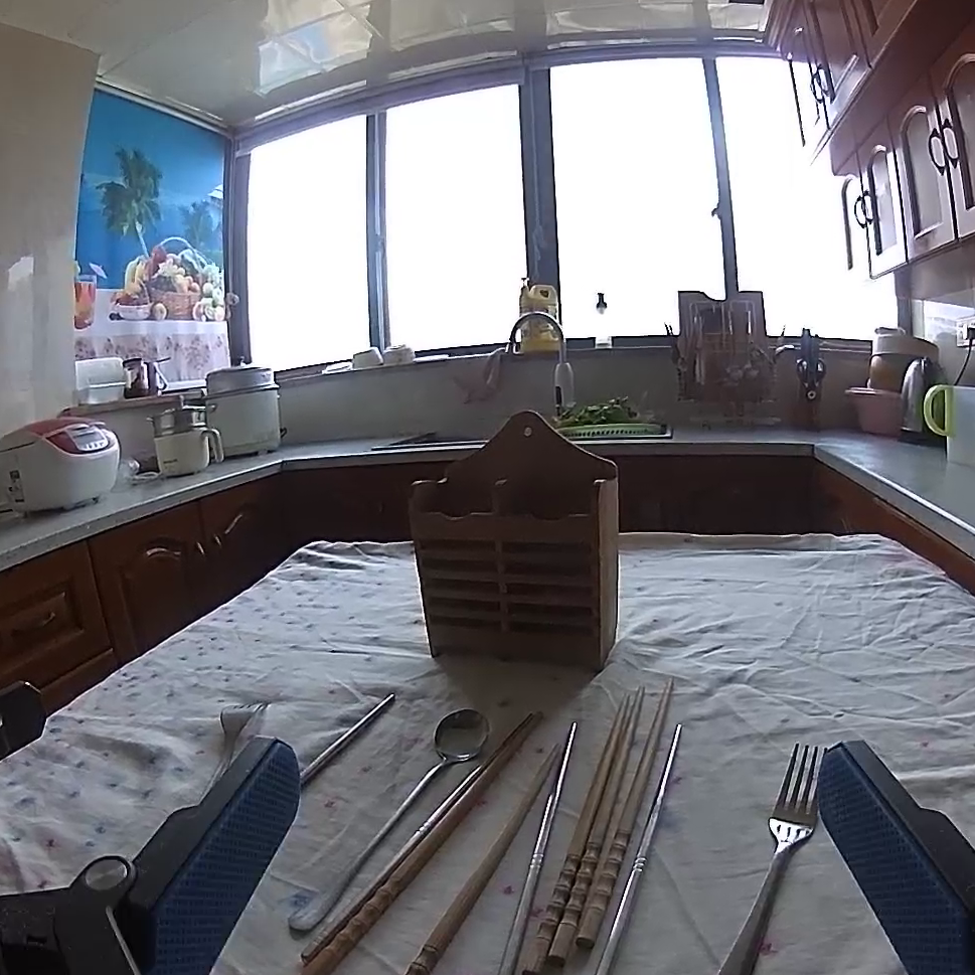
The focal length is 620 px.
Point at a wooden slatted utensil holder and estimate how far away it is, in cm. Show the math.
Position in the image: (514, 560)
Opposite edges: (513, 416), (513, 660)
Span in pixels = 660 - 416 = 244 px
True span: about 19.2 cm
Depth = focal length * true span / span in pixels = 620 * 19.2 / 244 = 48.8 cm
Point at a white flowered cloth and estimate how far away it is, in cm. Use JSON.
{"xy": [895, 635], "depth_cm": 46.3}
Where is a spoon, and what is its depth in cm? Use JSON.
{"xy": [398, 817], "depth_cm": 29.4}
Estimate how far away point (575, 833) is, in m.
0.278
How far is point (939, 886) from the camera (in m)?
0.062
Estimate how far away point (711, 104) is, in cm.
176.5
